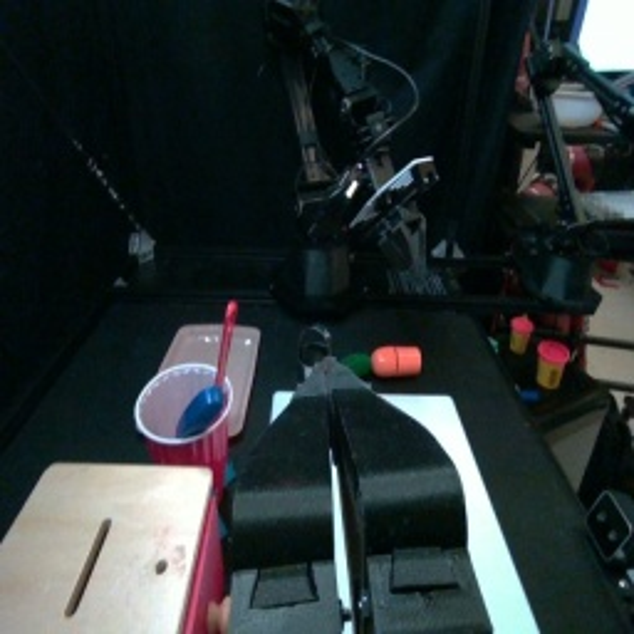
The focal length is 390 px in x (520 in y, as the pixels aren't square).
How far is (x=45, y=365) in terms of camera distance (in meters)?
0.625

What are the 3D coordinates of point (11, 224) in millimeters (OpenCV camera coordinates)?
(-461, -108, 577)

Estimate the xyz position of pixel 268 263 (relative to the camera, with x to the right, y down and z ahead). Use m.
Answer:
(-0.117, -0.099, 0.917)

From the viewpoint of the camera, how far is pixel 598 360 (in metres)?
1.761

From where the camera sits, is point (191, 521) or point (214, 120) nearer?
point (191, 521)

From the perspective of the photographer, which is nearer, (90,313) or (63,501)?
(63,501)

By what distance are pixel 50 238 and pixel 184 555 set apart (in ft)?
1.873

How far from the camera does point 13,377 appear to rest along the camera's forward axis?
58.3 centimetres

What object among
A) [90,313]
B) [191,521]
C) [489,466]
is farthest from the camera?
[90,313]

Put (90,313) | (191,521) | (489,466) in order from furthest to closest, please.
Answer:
(90,313) > (489,466) > (191,521)

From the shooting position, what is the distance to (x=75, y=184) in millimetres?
721

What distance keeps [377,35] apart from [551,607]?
2.697 ft

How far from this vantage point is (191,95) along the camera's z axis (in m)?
0.858

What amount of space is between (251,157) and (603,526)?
81.2cm

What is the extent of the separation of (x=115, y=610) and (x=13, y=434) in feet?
1.321

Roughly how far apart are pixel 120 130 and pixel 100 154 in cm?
8.8

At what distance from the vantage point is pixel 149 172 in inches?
36.11

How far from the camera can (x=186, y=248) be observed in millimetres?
961

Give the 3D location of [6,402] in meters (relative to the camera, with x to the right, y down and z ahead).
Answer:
(-0.461, 0.092, 0.567)

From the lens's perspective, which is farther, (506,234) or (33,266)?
(506,234)

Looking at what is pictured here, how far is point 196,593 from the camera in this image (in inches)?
11.03

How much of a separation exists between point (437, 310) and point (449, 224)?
0.241 metres

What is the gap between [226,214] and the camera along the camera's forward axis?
954 mm
